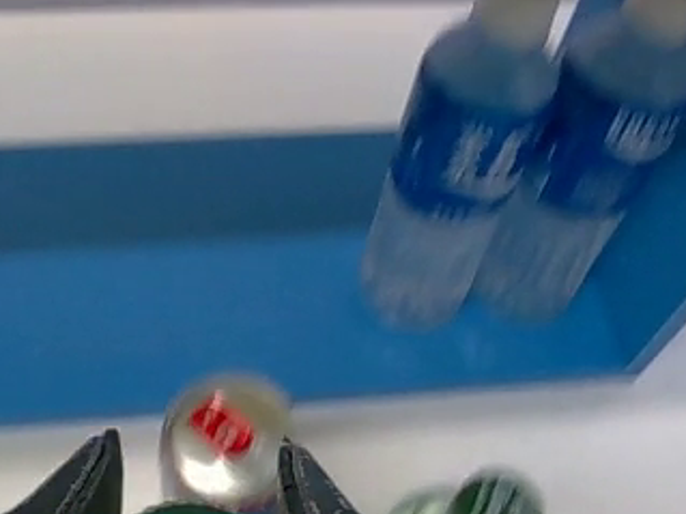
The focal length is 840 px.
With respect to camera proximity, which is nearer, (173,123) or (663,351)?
(663,351)

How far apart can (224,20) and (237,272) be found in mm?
238

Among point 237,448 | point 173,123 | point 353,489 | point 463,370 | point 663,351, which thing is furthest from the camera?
point 173,123

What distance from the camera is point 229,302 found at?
48.2 centimetres

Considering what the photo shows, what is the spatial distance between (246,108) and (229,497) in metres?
0.357

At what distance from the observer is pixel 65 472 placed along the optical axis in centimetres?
11.9

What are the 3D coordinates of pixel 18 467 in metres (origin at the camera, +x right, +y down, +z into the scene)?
(-0.166, 0.107, 0.407)

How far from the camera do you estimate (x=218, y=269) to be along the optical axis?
0.495m

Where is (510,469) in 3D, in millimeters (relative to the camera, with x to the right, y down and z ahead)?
(89, 114, 455)

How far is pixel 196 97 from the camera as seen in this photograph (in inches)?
23.20

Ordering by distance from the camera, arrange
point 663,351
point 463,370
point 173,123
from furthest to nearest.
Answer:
1. point 173,123
2. point 663,351
3. point 463,370

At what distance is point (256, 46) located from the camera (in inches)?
24.91

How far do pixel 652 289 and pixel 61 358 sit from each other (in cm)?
31.9

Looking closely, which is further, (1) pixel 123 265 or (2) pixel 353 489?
(1) pixel 123 265

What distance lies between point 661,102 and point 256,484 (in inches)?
9.34

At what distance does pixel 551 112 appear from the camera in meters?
0.390

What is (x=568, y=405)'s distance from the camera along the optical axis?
19.17 inches

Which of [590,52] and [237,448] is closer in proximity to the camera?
[237,448]

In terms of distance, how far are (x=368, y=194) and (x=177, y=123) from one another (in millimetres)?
138

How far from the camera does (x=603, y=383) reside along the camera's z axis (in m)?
0.500

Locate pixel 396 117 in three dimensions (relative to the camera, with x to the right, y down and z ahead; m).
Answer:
(0.035, -0.095, 0.607)

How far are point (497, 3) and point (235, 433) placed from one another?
19.5cm

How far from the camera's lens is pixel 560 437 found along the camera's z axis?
1.551 feet
